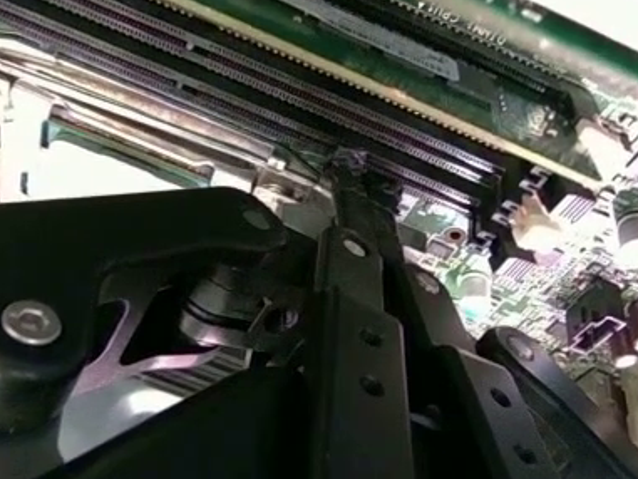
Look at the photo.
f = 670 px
Q1. Not the pixel distance, the real one: how far is pixel (325,267) from pixel (283,248)? Answer in a sentence.
A1. I'd say 9 millimetres.

Q2. Which one's nearer, pixel (327,225) or pixel (365,57)? Answer in a sentence.
A2. Pixel (365,57) is closest.

Q3. depth check: pixel (143,213) vs pixel (173,439), which is farther
Answer in a sentence.
A3. Pixel (143,213) is further.

Q4. What's the depth to pixel (283,248)? Tell me briefly.
A4. Roughly 112 millimetres.

Q5. i need the depth for pixel (233,293)
Tell me briefly.
A5. Roughly 106 millimetres.

Q6. Give the depth of pixel (325,267) relative to the camera. Tell me briefly.
A6. Maybe 108 millimetres.

Q7. What's the 3D distance pixel (173,439) to pixel (233,293)? Tell me briefly.
A7. Around 38 millimetres, point to point.

